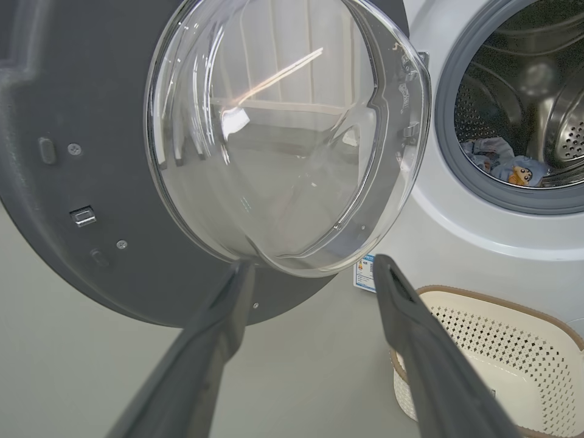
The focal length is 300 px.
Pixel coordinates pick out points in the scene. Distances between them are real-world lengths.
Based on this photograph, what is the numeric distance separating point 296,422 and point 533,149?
74.4cm

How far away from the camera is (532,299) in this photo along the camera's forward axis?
0.48 metres

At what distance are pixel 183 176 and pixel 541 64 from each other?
0.72m

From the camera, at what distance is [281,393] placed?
55.3 cm

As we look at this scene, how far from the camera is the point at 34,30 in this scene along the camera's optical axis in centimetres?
14.7

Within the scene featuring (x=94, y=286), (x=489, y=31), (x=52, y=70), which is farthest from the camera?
(x=489, y=31)

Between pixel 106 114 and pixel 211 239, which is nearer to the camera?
pixel 106 114

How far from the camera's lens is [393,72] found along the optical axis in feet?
0.94

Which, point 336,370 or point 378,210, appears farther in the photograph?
point 336,370

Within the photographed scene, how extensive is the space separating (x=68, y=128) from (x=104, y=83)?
3.3 centimetres

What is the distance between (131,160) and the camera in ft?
0.66

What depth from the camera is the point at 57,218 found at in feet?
0.60

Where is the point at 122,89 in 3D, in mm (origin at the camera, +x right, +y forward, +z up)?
(-102, 184, 78)

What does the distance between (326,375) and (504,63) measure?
29.08 inches

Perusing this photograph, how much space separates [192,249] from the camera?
0.838 ft

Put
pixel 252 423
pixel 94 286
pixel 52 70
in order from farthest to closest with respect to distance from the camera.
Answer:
pixel 252 423 > pixel 94 286 > pixel 52 70

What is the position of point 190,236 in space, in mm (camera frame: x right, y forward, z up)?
(-82, 248, -14)

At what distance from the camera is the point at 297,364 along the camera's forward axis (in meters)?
0.59

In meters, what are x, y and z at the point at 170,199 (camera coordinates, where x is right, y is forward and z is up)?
(-0.089, 0.227, 0.014)

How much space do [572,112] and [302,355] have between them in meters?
0.75

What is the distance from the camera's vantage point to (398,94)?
304 mm

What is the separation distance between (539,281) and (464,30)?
418mm

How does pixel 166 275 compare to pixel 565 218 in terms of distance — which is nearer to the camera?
pixel 166 275
